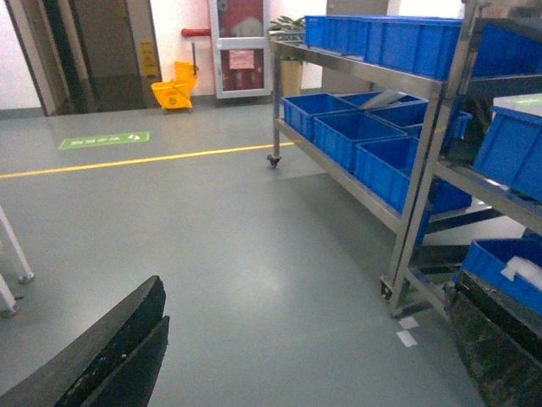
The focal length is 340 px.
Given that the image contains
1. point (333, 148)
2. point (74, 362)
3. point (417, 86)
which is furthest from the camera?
point (333, 148)

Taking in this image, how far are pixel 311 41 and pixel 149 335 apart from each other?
7.254 feet

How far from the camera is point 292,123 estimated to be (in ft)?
7.18

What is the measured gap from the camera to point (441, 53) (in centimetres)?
98.7

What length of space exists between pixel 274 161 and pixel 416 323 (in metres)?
1.55

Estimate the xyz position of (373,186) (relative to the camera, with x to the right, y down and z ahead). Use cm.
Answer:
(40.4, -9.9, 144.7)

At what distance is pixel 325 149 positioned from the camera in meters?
1.82

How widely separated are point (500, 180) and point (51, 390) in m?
1.02

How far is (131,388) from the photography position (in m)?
0.08

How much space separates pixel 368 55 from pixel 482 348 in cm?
142.3

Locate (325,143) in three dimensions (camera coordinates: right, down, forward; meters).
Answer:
(0.250, -0.348, 1.809)

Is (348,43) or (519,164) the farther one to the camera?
(348,43)

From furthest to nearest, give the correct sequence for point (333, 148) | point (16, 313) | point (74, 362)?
point (333, 148)
point (16, 313)
point (74, 362)

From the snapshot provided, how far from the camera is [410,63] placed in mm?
1115

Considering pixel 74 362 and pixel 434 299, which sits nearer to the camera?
pixel 74 362

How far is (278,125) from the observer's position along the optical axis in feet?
7.74

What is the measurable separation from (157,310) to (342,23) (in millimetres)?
1832

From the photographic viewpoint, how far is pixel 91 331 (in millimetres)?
79

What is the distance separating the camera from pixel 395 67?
118.4 cm

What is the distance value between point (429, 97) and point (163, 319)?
42.62 inches

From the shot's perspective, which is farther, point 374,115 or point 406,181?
point 374,115

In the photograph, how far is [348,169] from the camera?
1.61 m

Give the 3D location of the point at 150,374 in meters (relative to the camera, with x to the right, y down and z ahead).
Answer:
(-0.033, 0.043, 0.089)
